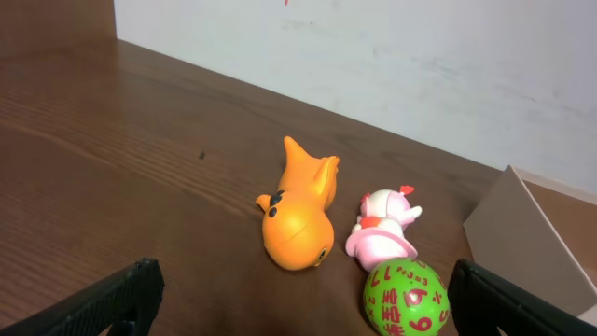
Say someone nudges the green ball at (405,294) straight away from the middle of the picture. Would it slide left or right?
right
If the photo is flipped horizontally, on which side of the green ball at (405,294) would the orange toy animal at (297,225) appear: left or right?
right
